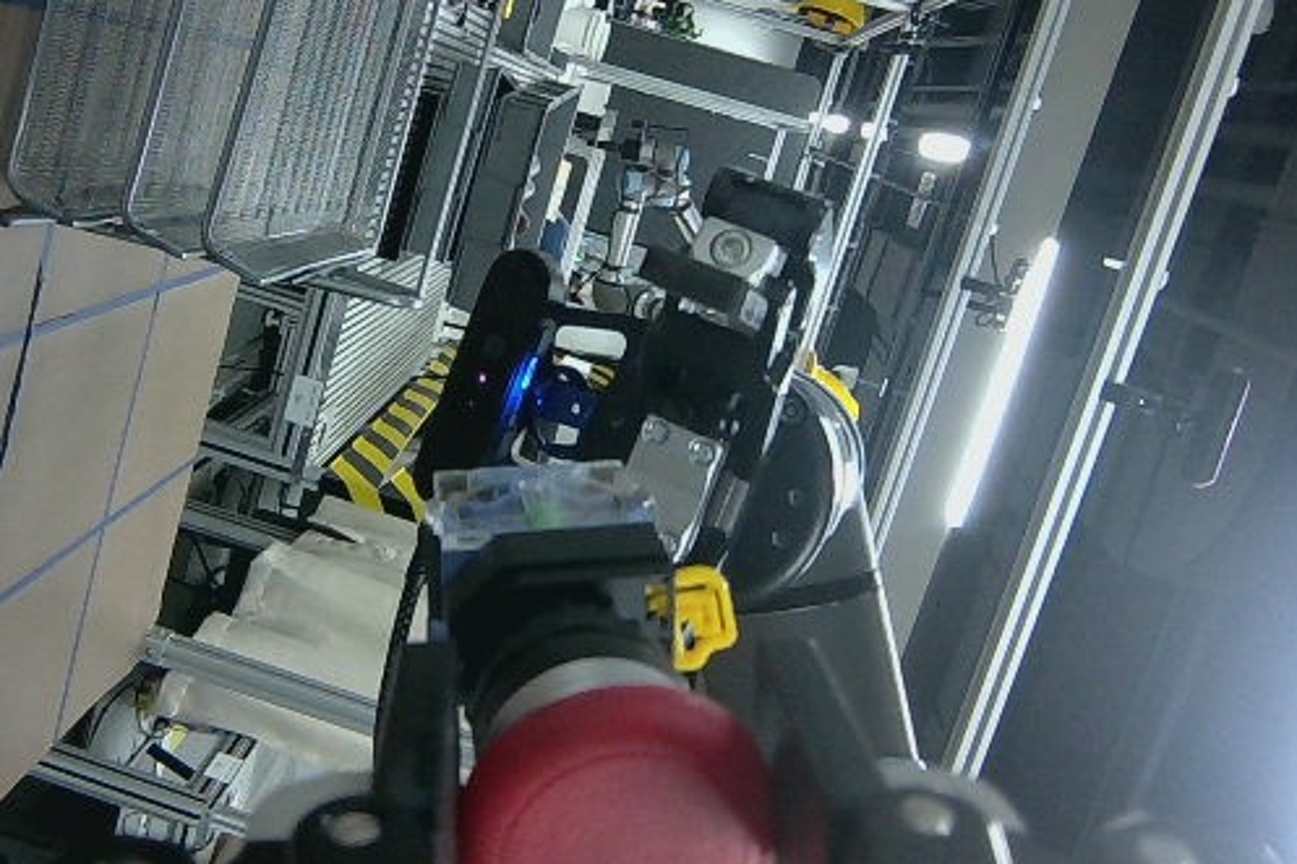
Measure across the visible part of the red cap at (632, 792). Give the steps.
True size ≈ 3.4 cm
Endpoints: (463, 792), (768, 792)
Size in pixels = 768 - 463 = 305 px
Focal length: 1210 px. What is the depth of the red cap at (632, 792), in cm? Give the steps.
Depth = focal length * true size / size in pixels = 1210 * 3.4 / 305 = 13.5 cm
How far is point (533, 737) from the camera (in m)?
0.132
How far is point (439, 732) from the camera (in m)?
0.133
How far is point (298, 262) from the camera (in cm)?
90.5
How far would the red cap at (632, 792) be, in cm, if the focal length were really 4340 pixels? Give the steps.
Depth = focal length * true size / size in pixels = 4340 * 3.4 / 305 = 48.4 cm
